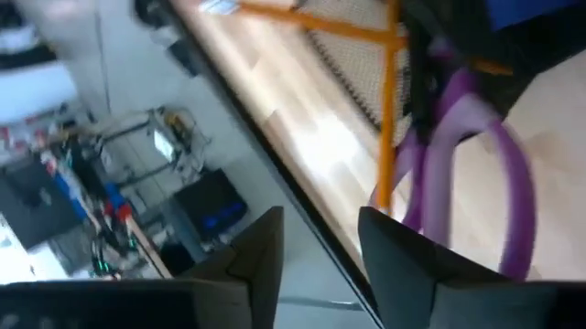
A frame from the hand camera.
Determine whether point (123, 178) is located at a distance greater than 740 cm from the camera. nope
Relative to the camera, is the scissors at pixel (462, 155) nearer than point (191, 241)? yep
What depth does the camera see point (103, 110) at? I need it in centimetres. Estimated at 393.7 cm.
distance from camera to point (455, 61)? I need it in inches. 5.2 in from the camera.
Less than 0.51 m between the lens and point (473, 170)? yep
